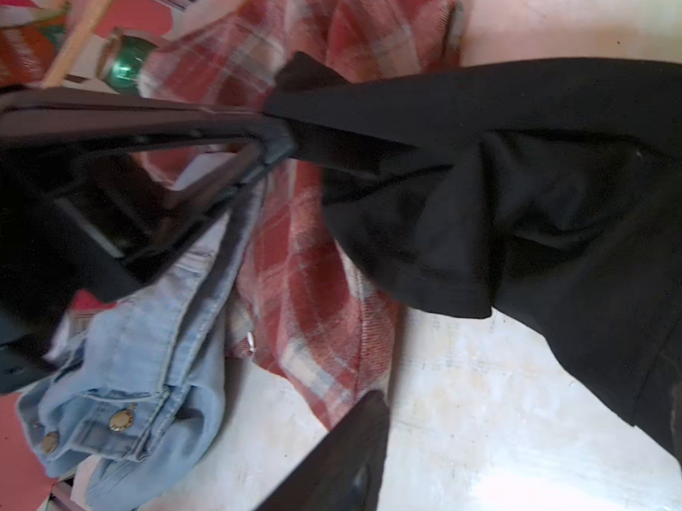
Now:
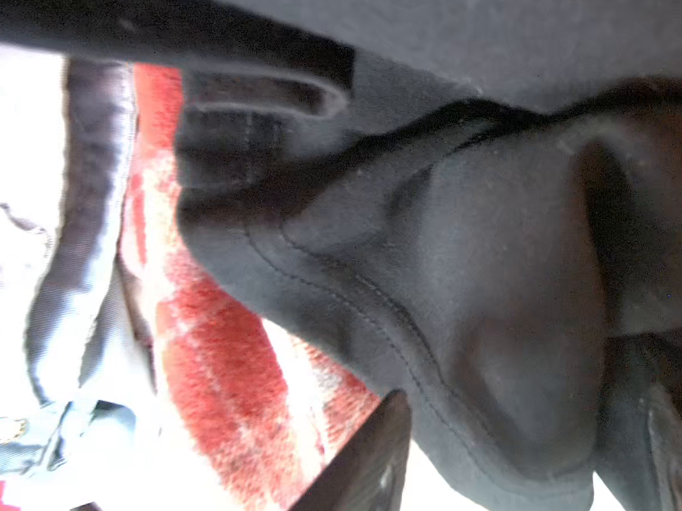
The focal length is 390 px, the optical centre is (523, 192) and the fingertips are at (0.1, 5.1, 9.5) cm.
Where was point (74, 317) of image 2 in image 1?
[204, 318]
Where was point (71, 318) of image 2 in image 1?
[203, 317]
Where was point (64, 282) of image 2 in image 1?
[205, 295]
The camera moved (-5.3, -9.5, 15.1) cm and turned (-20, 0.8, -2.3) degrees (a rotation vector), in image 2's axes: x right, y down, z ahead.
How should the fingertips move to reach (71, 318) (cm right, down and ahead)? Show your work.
Same point in image 1: (203, 317)
Lens distortion: small
Without the rotation = (203, 317) rotated by (20, -0.8, 2.3) degrees = (206, 165)
Disparity in y = 165 - 318 = -153 px
Pixels from centre = 165 - 192 = -27 px
Depth = (focal length * move down - pixels from centre * move ahead) / disparity = (390 * (-9.5) - (-27) * 15.1) / (-153) = (-3705 - (-407.7)) / (-153) = -3297.3 / (-153) = 21.6 cm
Right of the camera ≈ -25.1 cm
Down from the camera ≈ 6.5 cm
Offset = (right, down, depth) - fingertips = (-25.1, 6.5, 21.6) - (0.1, 5.1, 9.5) = (-25.2, 1.4, 12.1) cm
Is that point where the fingertips would close? no
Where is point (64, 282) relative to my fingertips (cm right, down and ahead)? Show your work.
Same point in image 1: (205, 295)
Lens distortion: small
Without the rotation = (205, 295) rotated by (20, -0.8, 2.3) degrees = (203, 144)
Disparity in x = 203 - 64 = 139 px
Pixels from centre = 203 - 523 = -320 px
Depth = (focal length * move right - pixels from centre * move ahead) / disparity = (390 * (-5.3) - (-320) * 15.1) / 139 = (-2067 - (-4832)) / 139 = 2765 / 139 = 19.9 cm
Right of the camera ≈ -23.5 cm
Down from the camera ≈ 4.3 cm
Offset = (right, down, depth) - fingertips = (-23.5, 4.3, 19.9) - (0.1, 5.1, 9.5) = (-23.6, -0.8, 10.4) cm
Is that point where the fingertips would close? no
